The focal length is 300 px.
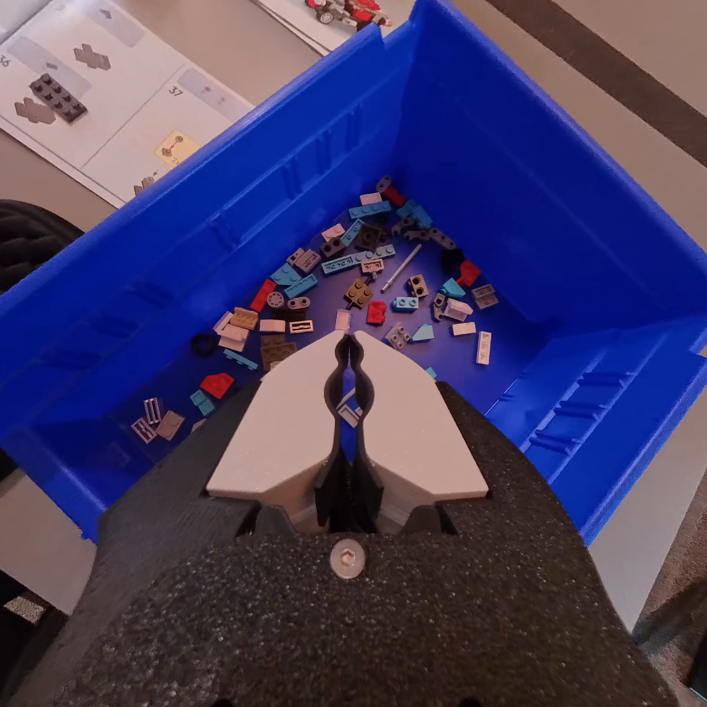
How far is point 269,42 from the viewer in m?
0.24

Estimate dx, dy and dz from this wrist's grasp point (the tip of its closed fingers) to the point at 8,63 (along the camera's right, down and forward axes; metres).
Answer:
(-0.242, -0.197, 0.065)

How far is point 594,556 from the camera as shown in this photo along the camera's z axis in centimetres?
22.0

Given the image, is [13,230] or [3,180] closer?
[13,230]

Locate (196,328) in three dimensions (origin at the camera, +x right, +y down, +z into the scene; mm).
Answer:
(-102, -16, 193)

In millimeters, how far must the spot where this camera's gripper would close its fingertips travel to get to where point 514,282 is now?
146

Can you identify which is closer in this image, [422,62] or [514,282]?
[422,62]

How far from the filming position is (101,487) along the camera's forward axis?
0.15 metres

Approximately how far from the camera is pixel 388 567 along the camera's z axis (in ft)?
0.16

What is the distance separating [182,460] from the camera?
0.07 metres

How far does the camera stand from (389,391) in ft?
0.30

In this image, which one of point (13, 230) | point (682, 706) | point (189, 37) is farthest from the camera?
point (682, 706)

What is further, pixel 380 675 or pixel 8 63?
pixel 8 63

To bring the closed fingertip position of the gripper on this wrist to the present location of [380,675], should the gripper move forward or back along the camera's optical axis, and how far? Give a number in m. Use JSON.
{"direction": "back", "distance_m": 0.106}

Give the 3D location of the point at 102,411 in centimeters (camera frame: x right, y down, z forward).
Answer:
(-15.3, 3.5, 18.1)

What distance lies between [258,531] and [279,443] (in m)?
0.02

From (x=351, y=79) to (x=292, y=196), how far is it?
0.195 feet

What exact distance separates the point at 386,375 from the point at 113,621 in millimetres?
79

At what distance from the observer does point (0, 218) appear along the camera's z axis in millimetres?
181

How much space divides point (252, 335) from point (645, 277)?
230 mm

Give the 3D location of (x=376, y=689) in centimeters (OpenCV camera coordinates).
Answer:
(0.3, 4.3, 3.8)

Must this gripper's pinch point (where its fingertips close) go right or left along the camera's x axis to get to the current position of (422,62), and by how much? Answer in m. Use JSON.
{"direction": "right", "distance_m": 0.039}

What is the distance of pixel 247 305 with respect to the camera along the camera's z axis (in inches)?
8.22

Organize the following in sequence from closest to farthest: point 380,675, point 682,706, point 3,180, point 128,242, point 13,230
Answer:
point 380,675, point 128,242, point 13,230, point 3,180, point 682,706

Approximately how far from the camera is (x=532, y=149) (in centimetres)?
15.1

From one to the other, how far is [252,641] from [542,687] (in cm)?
3.9

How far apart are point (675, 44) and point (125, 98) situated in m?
0.49
